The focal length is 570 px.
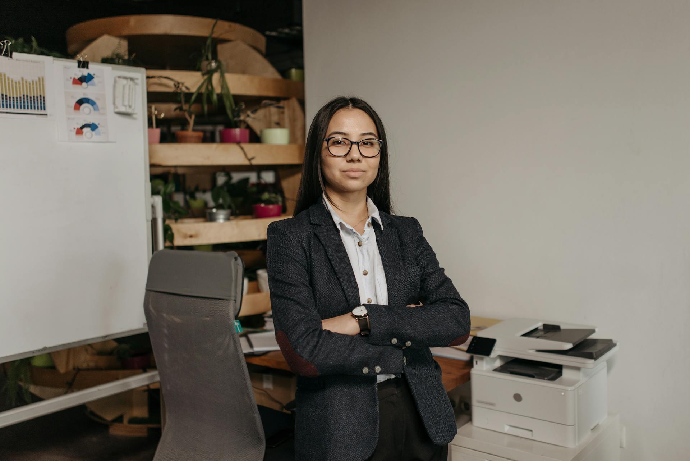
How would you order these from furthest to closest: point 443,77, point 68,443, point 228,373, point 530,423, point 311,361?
point 68,443
point 443,77
point 530,423
point 228,373
point 311,361

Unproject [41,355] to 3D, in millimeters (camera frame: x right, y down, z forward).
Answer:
(-1664, 684, 3133)

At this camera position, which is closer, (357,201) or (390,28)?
(357,201)

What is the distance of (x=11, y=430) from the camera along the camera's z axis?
2947 millimetres

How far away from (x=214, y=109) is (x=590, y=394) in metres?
2.44

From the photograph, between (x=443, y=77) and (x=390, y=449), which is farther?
(x=443, y=77)

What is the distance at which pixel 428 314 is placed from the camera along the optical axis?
1.49 meters

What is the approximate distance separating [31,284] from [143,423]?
4.65ft

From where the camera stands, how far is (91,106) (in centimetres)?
230

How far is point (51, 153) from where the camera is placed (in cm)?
220

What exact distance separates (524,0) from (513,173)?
0.72m

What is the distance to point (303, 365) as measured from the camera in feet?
4.45

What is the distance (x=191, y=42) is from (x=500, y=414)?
2.57 m

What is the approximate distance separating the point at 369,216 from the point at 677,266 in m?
1.27

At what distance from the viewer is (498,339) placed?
2.11 meters

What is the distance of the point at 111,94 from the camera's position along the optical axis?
2.38 meters

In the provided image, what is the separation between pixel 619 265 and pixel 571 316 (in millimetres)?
292

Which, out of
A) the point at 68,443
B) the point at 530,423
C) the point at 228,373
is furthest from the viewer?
the point at 68,443

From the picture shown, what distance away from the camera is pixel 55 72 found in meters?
2.20

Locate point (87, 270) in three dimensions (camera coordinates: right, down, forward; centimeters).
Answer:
(-104, 16, 232)

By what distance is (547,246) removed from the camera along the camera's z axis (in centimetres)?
241

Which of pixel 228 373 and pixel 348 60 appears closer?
pixel 228 373

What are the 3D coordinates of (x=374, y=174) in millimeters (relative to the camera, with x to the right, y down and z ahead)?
(79, -149, 1526)
